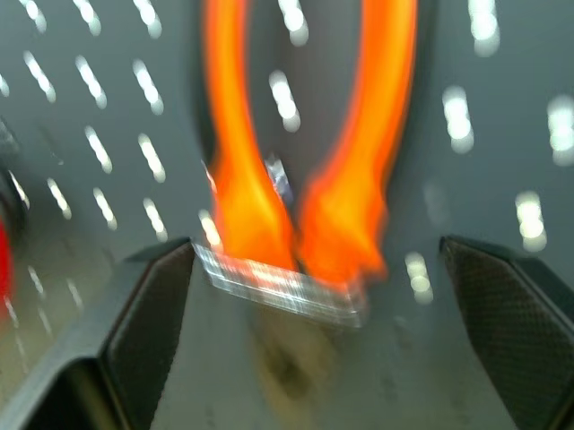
Give me the depth of the spot at column 282, row 266. A rough figure will do. The camera sees the spot at column 282, row 266 at a depth of 9 centimetres.
Of the spot at column 118, row 268 and the spot at column 307, row 148, which is a longer way from the camera? Given the spot at column 118, row 268 and the spot at column 307, row 148, the farther one from the lens is the spot at column 307, row 148.
Find the distance between the spot at column 524, row 79 and the camera. A rough figure will do. The spot at column 524, row 79 appears at a camera distance of 8 centimetres.
Work out how far the spot at column 307, row 148 is from the spot at column 109, row 114. A rough figure will do. The straight-line distance between the spot at column 307, row 148 and the spot at column 109, row 114 is 7 centimetres.
is the spot at column 475, row 69 behind the spot at column 109, row 114 depth-wise
(Y/N) N
What's the depth to the spot at column 266, row 286? A rough figure will do. From where the picture was taken, the spot at column 266, row 286 is about 11 centimetres away.
